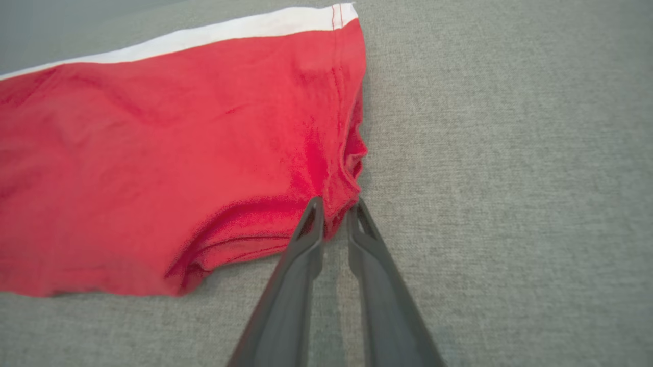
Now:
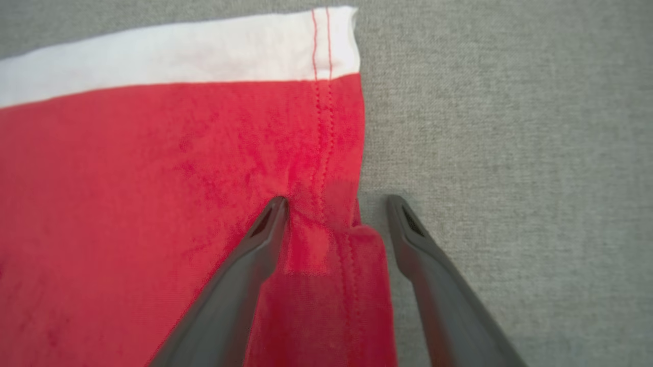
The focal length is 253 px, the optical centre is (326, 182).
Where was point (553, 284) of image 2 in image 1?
[506, 129]
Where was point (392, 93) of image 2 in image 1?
[378, 45]
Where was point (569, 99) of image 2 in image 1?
[494, 39]
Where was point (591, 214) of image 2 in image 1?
[525, 90]
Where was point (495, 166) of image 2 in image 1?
[448, 71]
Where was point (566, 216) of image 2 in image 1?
[506, 92]
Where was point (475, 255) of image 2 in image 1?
[441, 115]
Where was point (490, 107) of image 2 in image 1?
[441, 47]
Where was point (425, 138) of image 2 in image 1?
[400, 62]
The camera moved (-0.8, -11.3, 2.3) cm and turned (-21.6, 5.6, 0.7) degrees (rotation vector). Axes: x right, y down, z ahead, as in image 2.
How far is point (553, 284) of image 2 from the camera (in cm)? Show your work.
Same point in image 1: (506, 129)
Lens distortion: too large to triangulate
Estimated depth ≈ 9.2 cm
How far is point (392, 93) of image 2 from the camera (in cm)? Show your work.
Same point in image 1: (378, 45)
Lens distortion: small
Without the rotation = (378, 45) rotated by (21.6, -5.6, -0.7) degrees = (363, -116)
Parallax in y = -116 − 93 = -209 px
Pixels from centre = -116 − 182 = -298 px
Depth = (focal length × move down − pixels from centre × move ahead) / parallax = (253 × (-11.3) − (-298) × 2.3) / (-209) = (-2858.9 − (-685.4)) / (-209) = -2173.5 / (-209) = 10.4 cm
